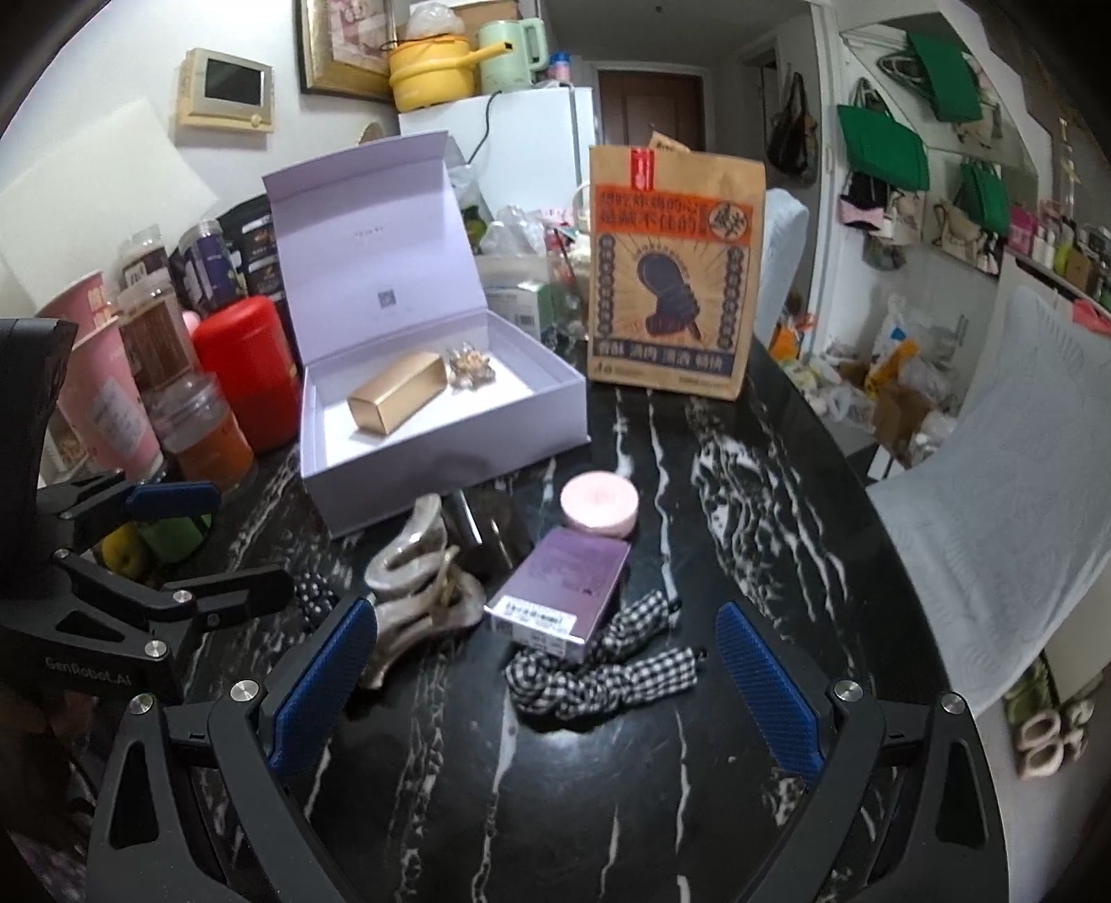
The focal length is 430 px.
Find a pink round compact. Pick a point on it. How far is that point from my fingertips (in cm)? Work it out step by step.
Where the fingertips would meet: pixel (550, 592), depth ≈ 12.9 cm
Pink round compact: pixel (599, 503), depth ≈ 26.9 cm
Forward = object depth - fingertip depth = 26.9 - 12.9 = 14.0 cm
Right of the fingertips ≈ 3.2 cm
Down from the fingertips ≈ -1.8 cm
Straight-line distance = √(forward² + right² + down²) = √(14.0² + 3.2² + (-1.8)²) = 14.5 cm
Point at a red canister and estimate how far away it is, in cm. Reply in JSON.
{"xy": [241, 343], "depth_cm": 31.4}
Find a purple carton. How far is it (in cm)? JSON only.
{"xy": [553, 603], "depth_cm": 19.8}
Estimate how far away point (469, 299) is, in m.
0.459
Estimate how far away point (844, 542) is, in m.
0.246
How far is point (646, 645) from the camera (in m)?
0.212
